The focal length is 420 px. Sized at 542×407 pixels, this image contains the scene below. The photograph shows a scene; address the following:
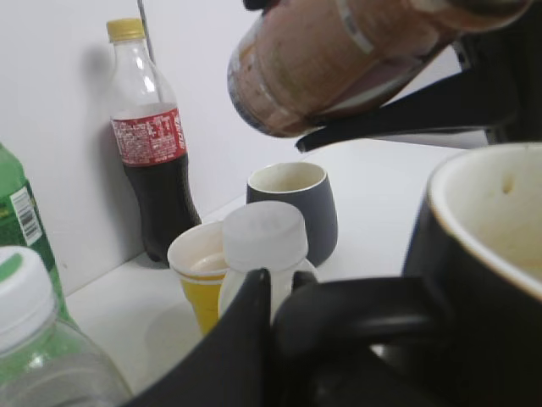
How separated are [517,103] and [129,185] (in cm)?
36.5

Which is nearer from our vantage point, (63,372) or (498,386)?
(498,386)

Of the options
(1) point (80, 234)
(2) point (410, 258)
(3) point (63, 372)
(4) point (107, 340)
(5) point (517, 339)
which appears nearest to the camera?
(5) point (517, 339)

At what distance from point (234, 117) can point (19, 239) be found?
0.330 m

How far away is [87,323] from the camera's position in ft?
1.151

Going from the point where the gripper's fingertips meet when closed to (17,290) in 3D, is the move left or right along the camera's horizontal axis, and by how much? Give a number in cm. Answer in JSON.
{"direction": "left", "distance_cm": 7.2}

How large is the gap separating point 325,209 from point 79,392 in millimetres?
275

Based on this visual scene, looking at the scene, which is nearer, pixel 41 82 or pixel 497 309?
pixel 497 309

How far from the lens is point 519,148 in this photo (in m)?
0.106

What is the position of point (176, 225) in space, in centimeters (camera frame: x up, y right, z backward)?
(-3.5, -9.3, -41.2)

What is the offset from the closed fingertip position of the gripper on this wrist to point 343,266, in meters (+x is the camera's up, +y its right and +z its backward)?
(-0.040, 0.065, -0.267)

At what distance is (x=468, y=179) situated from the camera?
0.344 feet

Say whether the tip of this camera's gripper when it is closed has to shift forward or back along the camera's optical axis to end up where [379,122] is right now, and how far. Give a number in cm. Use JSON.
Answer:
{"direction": "forward", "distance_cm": 3.5}

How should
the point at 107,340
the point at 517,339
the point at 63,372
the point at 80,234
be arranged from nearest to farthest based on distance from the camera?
1. the point at 517,339
2. the point at 63,372
3. the point at 107,340
4. the point at 80,234

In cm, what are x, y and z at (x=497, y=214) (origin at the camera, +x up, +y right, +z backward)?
(-0.7, 6.1, -11.3)

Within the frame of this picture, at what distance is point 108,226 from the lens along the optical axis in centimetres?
41.2

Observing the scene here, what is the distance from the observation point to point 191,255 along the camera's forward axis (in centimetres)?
30.1

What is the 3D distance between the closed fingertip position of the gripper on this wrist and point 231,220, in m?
0.078

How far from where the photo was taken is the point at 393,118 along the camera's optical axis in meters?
0.153

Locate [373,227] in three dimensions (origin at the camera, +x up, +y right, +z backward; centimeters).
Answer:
(-4.1, 11.0, -44.8)

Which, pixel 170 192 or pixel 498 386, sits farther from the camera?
pixel 170 192

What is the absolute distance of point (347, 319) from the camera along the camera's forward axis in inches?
2.81

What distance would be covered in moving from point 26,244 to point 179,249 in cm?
9.2

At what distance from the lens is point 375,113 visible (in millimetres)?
157

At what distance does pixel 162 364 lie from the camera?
301mm

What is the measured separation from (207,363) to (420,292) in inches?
1.58
